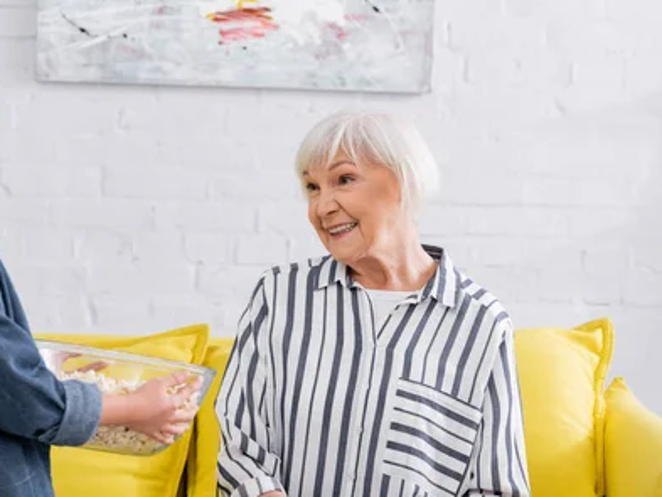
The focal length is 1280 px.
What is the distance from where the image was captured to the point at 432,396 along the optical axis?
2.10 m

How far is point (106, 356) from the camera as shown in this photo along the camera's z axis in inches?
70.9

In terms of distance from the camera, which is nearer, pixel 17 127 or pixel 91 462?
pixel 91 462

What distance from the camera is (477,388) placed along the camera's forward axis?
2.11 m

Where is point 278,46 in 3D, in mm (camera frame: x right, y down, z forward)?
(-124, -481, 3048)

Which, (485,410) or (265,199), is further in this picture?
(265,199)

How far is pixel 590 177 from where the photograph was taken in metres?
3.10

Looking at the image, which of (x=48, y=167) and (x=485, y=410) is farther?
(x=48, y=167)

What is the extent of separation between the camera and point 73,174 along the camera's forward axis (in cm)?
309

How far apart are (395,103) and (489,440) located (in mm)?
1213

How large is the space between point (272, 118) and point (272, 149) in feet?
0.24

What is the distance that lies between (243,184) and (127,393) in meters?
1.39

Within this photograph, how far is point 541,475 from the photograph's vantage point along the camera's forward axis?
92.9 inches

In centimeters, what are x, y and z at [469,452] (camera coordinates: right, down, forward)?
(23, 34, 209)

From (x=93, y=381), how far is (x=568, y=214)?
5.37 ft

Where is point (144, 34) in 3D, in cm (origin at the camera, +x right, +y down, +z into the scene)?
(-45, -51, 305)

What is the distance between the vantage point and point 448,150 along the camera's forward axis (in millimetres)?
3100

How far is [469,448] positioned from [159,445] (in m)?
0.57

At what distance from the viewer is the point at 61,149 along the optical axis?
3.09m

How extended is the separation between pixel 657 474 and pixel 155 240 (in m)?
1.47

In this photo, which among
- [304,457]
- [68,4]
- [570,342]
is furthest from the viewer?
[68,4]

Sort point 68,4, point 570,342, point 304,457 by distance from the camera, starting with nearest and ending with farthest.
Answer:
point 304,457, point 570,342, point 68,4

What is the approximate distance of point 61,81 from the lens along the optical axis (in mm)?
3071
